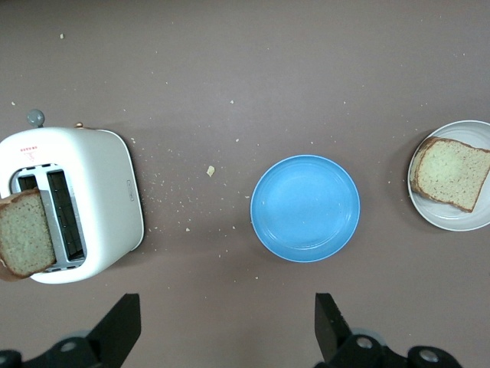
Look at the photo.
wrist view, fingers at the toaster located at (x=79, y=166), up or down?
=> up
Is the toaster further left than the gripper is?
=> yep
What's the horizontal offset of the blue plate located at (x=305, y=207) from the tool tip in this view? [mm]
=> right: 117 mm
Tell me the along-axis distance from the gripper's tips to the toaster. [mm]
=> 243 mm
